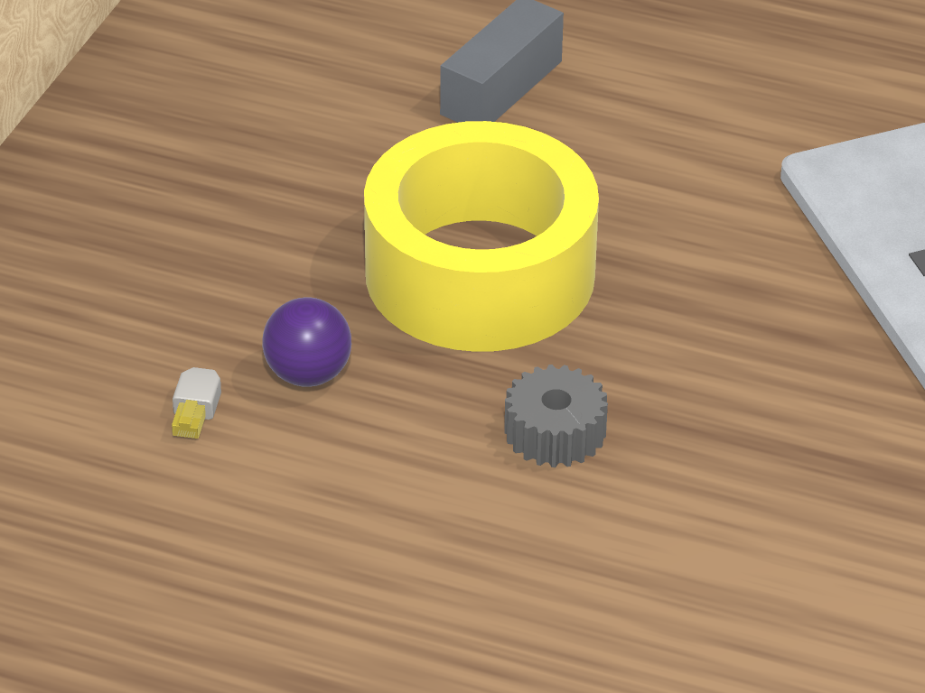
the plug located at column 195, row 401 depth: 1.4 m
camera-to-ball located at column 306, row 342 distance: 1.4 m
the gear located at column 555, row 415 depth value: 1.4 m
